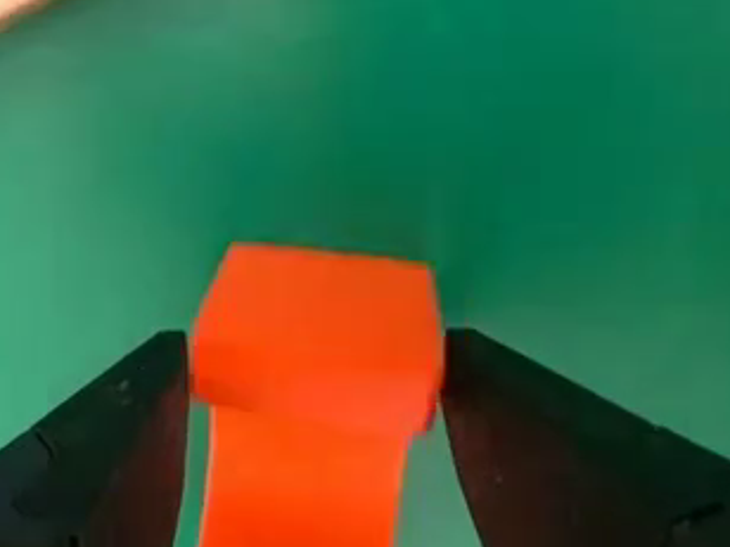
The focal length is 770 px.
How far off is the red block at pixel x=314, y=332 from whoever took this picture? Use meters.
Looks like 0.100 metres.
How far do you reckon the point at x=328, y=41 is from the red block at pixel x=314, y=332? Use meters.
It comes to 0.041 metres.
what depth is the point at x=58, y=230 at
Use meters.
Estimated at 0.117 metres.
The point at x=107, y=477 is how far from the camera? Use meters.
Roughly 0.064 metres.
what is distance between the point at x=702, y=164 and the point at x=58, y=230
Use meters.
Approximately 0.095 metres.
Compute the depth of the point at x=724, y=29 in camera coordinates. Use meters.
That's 0.107 metres.
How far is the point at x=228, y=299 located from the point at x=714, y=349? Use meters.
My estimate is 0.073 metres.
